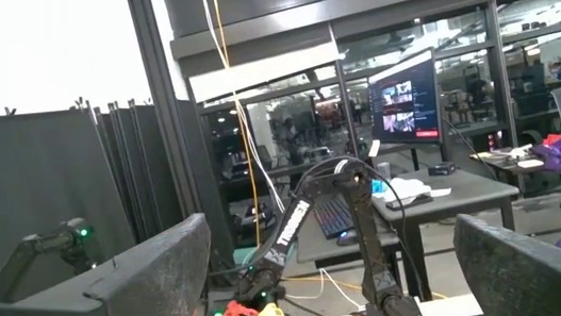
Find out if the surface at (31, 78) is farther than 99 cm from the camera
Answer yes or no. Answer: Yes.
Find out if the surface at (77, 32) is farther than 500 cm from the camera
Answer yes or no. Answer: No.
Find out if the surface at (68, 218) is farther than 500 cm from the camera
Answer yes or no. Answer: No.
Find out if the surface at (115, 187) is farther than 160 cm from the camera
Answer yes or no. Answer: Yes.
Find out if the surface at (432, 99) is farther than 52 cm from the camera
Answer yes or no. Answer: Yes.
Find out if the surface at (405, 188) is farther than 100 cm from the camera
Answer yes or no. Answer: Yes.
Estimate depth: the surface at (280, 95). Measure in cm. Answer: 354 cm.
